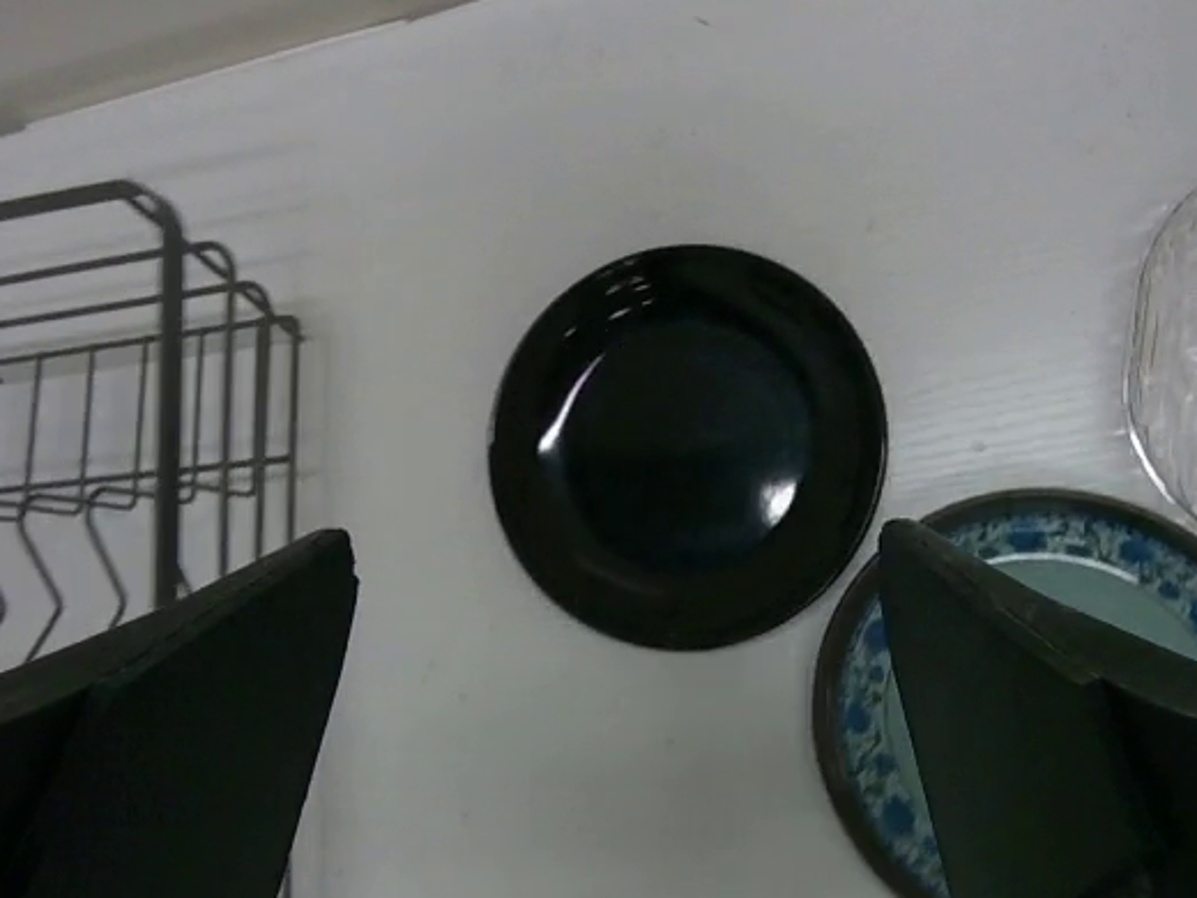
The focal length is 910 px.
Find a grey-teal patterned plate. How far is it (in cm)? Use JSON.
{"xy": [1094, 553], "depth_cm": 30.5}
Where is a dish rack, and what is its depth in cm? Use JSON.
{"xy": [107, 450], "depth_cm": 42.5}
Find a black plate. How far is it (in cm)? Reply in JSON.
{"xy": [691, 438], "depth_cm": 35.1}
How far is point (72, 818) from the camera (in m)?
0.076
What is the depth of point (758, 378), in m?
0.347
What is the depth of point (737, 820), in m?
0.325
